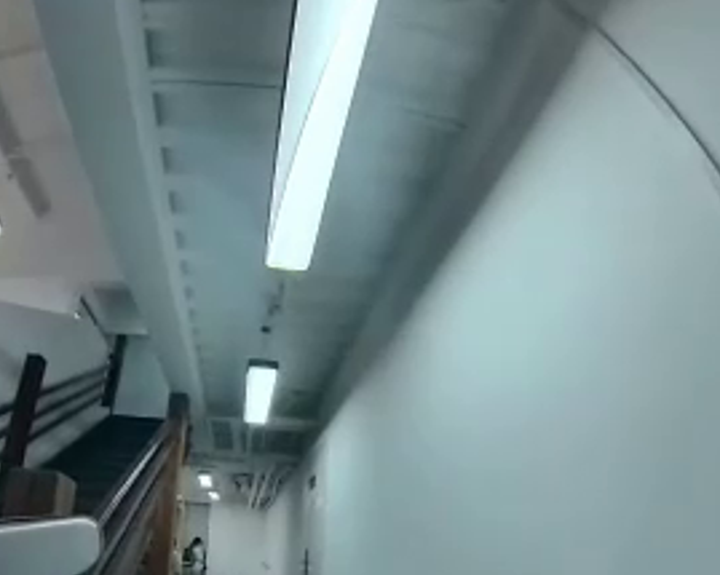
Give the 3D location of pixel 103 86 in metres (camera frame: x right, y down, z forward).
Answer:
(-0.754, -0.691, 1.144)

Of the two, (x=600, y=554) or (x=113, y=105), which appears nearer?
(x=600, y=554)

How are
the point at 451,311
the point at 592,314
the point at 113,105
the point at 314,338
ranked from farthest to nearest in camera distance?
the point at 314,338
the point at 451,311
the point at 113,105
the point at 592,314

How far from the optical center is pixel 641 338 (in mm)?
718

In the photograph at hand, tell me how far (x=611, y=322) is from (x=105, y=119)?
153.1cm

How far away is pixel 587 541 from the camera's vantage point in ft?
2.210

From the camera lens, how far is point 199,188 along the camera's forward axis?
1.801m

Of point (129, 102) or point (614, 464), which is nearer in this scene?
point (614, 464)

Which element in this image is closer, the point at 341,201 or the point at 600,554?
the point at 600,554

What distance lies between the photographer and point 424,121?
1624mm

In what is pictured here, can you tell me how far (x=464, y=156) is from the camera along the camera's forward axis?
1606 millimetres

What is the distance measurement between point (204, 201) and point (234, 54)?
0.709 m

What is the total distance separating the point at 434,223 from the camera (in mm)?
1802

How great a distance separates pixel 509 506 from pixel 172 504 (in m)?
2.605

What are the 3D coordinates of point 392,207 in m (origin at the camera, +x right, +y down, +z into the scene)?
(0.149, -0.369, 1.967)

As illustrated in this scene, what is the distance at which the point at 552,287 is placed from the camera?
1.003 meters

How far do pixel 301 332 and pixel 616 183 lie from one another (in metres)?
2.262

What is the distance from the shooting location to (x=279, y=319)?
2693mm

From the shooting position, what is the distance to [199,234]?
2.024 metres

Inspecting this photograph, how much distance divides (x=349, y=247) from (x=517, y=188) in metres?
1.081

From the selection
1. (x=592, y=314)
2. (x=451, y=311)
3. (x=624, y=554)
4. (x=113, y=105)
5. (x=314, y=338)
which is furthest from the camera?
(x=314, y=338)

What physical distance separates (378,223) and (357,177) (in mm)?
289

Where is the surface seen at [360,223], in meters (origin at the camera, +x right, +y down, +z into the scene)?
(0.003, -0.309, 2.041)
